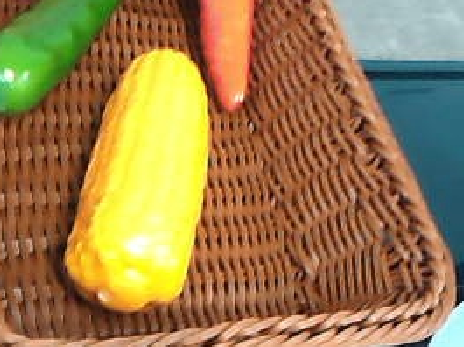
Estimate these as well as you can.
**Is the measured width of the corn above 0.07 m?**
no

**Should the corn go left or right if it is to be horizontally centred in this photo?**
right

